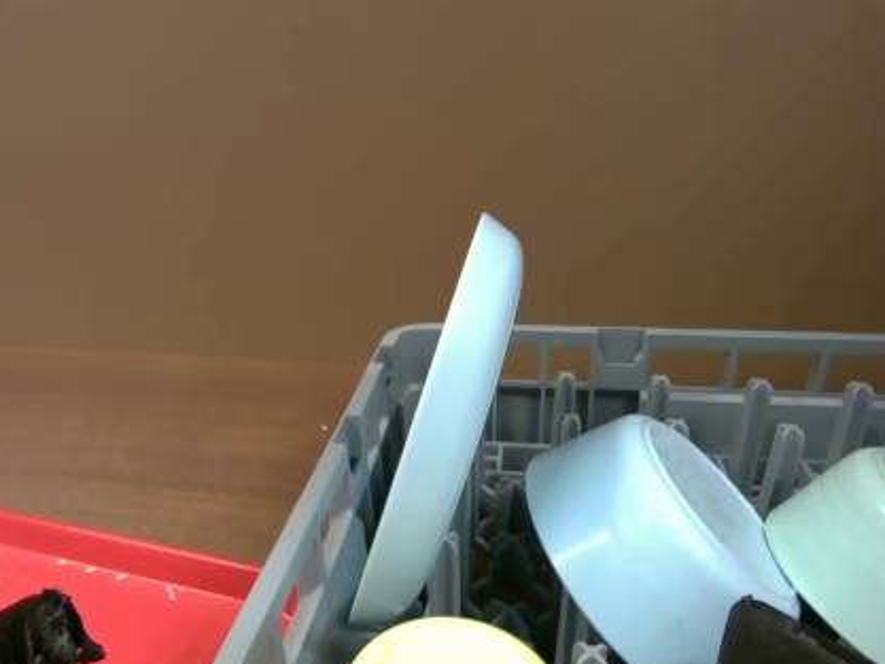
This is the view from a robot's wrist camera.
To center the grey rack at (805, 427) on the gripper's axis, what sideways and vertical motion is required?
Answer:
9.8 inches right; 5.1 inches down
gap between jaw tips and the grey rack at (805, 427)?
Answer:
16.1 inches
